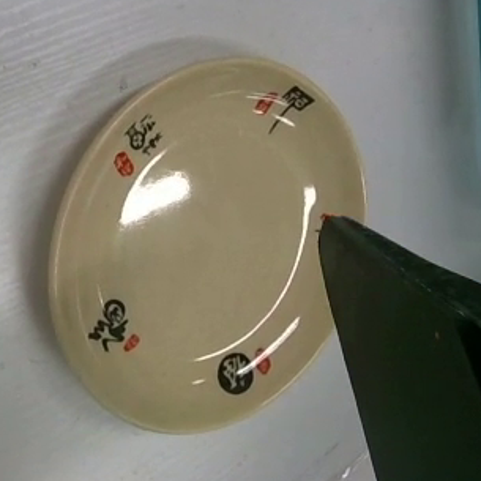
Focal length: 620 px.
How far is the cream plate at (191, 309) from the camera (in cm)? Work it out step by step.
Physical size ~ 14.9 cm
Edge pixels: (151, 427), (255, 60)
Size in pixels = sqrt((255 - 151)**2 + (427 - 60)**2) = 381 px
Distance from the camera = focal length * physical size / size in pixels = 620 * 14.9 / 381 = 24.2 cm
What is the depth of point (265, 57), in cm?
25.8
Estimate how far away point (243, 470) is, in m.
0.289
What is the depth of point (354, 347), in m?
0.129
